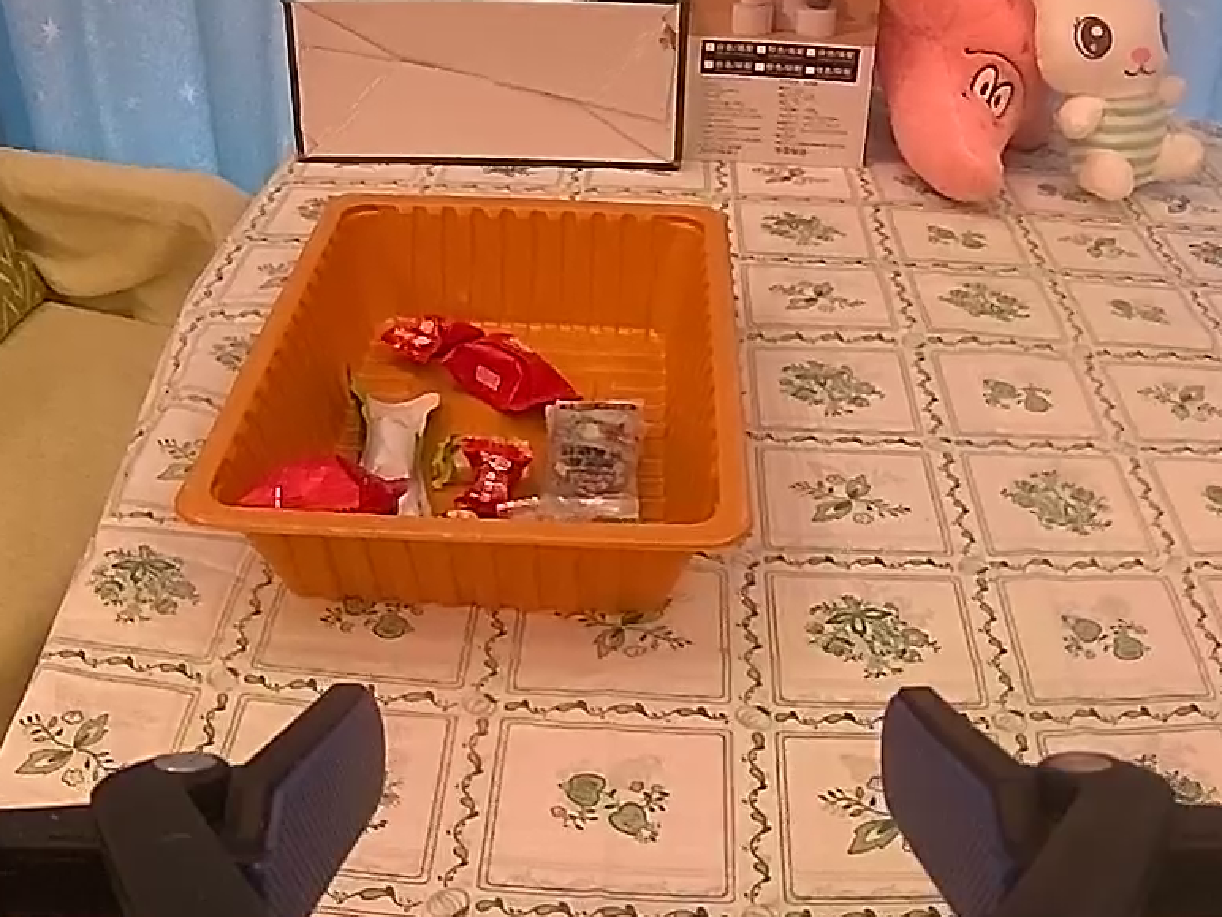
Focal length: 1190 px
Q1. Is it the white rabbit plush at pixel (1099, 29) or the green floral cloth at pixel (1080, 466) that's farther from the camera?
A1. white rabbit plush

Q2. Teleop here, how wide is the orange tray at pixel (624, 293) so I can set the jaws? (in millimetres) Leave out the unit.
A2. 213

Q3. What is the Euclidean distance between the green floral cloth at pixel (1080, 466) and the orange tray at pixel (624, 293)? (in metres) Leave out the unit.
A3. 0.256

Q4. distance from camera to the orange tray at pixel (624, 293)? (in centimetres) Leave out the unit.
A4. 63.6

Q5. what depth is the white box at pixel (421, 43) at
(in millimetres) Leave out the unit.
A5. 766

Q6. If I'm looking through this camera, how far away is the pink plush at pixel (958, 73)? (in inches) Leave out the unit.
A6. 31.2

